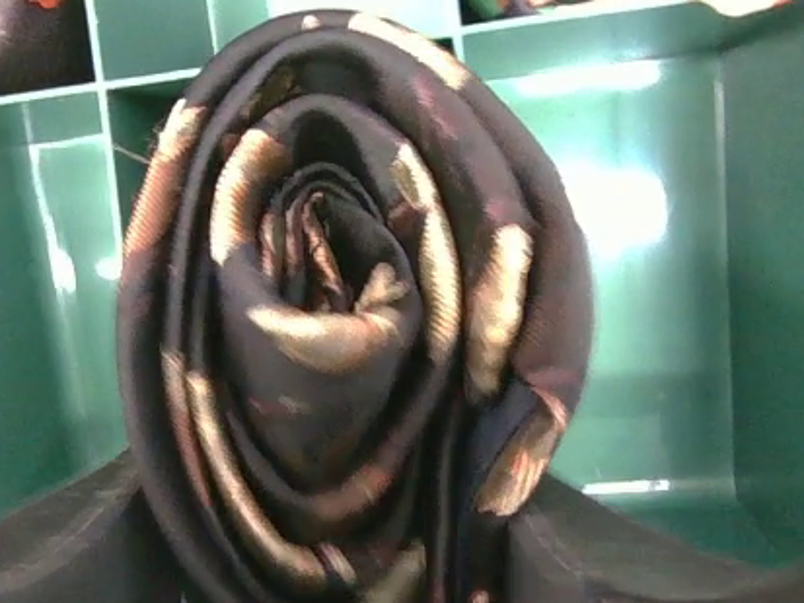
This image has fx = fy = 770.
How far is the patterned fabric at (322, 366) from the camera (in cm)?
9.4
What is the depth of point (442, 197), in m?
0.09
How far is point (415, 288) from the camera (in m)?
0.09
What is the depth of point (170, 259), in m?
0.09
